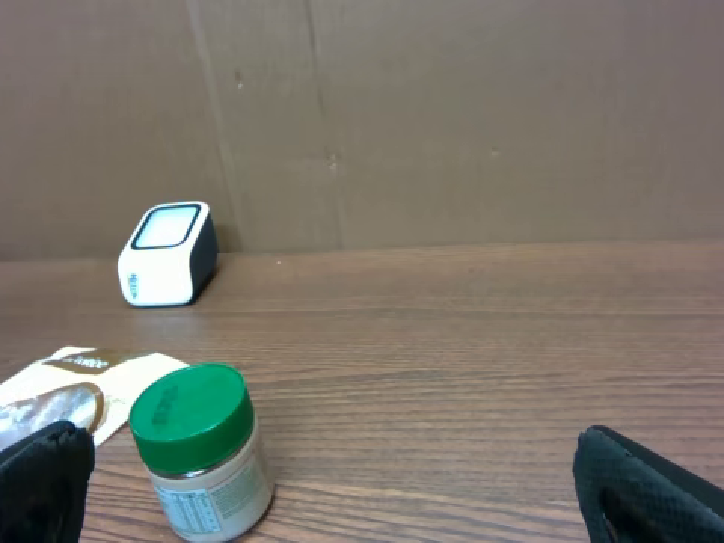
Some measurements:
Query: What depth would a depth sensor at the camera report for the green lid?
Result: around 0.263 m
Query: how wide the green lid is?
Result: around 0.061 m
